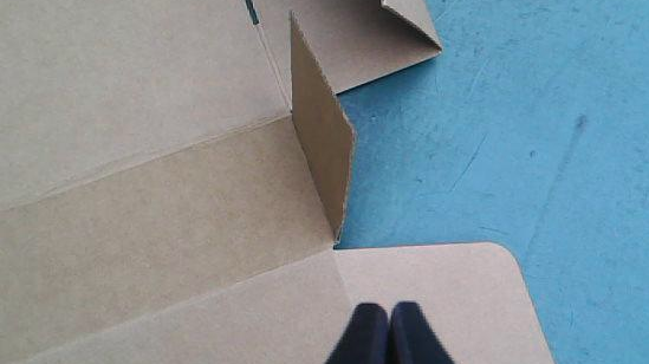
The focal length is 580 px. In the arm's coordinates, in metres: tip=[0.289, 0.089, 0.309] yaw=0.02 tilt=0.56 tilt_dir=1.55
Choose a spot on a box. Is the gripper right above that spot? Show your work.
Box: pixel (131, 231)
Where the gripper would land: (365, 318)
Offset right in the picture ~ -0.143 m
Offset up in the picture ~ 0.049 m
Picture right, in the arm's axes = (cos(yaw), sin(yaw)) = (cos(0.02), sin(0.02)) = (1.000, 0.020)
Picture up, in the arm's axes = (-sin(yaw), cos(yaw)) = (-0.020, 1.000)
Move = offset right * picture right + offset up * picture up = -0.143 * (1.000, 0.020) + 0.049 * (-0.020, 1.000) = (-0.144, 0.046) m
Target = tip + move = (0.289, 0.089) + (-0.144, 0.046) = (0.145, 0.135) m
Length of the move = sqrt((-0.144)**2 + 0.046**2) = 0.151 m
Lined up (within 0.02 m)? 0.151 >= 0.02, so no
